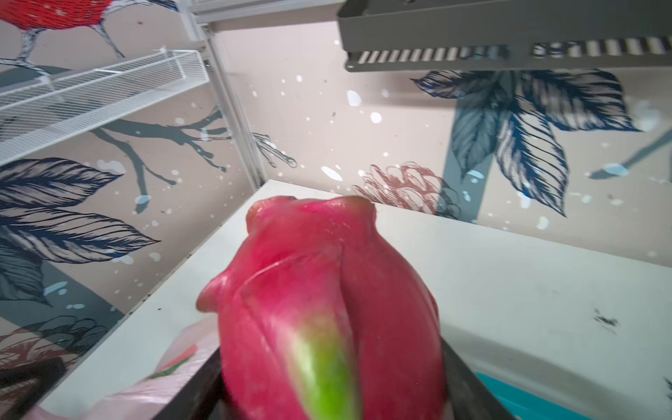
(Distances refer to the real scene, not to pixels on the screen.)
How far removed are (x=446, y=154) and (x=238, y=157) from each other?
1.888ft

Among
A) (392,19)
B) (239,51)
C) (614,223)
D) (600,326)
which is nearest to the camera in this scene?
(392,19)

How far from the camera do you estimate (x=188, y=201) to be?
0.61m

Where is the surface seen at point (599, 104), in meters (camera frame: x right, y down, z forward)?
(0.390, -0.141, 0.347)

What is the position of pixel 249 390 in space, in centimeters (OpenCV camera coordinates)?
(-2.3, 4.7, 6.4)

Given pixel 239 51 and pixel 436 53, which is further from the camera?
pixel 239 51

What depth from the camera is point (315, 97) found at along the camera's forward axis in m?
0.55

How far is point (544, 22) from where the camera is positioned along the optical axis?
0.21 m

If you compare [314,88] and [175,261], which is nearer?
[314,88]

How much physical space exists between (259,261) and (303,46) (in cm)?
52.6

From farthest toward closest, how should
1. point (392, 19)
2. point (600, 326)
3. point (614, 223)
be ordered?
point (614, 223)
point (600, 326)
point (392, 19)

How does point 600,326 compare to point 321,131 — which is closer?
point 600,326

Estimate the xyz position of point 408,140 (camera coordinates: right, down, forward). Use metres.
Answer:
(0.158, -0.133, 0.509)

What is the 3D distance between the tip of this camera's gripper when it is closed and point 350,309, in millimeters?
35

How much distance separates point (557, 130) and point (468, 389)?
0.49m

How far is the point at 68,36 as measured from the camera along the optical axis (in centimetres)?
37.9

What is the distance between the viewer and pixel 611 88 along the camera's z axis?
332 mm

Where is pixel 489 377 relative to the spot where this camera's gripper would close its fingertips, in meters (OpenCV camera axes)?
(0.160, 0.116, 0.149)

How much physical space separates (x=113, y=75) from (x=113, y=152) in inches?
5.34

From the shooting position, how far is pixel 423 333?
74 millimetres

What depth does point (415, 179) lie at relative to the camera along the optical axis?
0.55 m

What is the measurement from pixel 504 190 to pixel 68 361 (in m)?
0.92

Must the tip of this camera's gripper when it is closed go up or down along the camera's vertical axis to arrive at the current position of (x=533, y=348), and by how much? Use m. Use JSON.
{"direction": "down", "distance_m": 0.146}

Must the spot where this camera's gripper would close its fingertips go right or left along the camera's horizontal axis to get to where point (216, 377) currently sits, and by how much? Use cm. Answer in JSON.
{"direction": "left", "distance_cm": 3.4}

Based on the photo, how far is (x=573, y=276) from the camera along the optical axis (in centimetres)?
41.4

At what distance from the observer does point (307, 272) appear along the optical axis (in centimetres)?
7.2

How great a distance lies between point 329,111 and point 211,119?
0.32 metres
